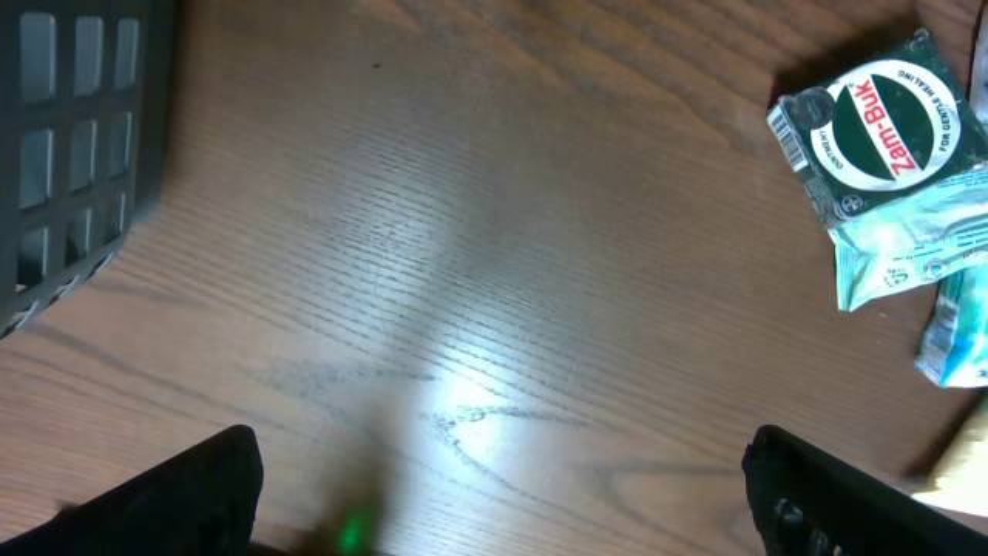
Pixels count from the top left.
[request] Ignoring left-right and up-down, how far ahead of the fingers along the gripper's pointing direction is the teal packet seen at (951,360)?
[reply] Roughly 14.8cm ahead of the tips.
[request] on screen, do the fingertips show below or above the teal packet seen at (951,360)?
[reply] In the picture, the fingertips are below the teal packet seen at (951,360).
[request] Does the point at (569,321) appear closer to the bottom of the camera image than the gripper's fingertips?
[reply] Nope.
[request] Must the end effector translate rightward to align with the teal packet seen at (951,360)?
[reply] yep
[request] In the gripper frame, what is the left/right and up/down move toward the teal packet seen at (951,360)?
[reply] Go 24.2cm to the right and 8.3cm down.
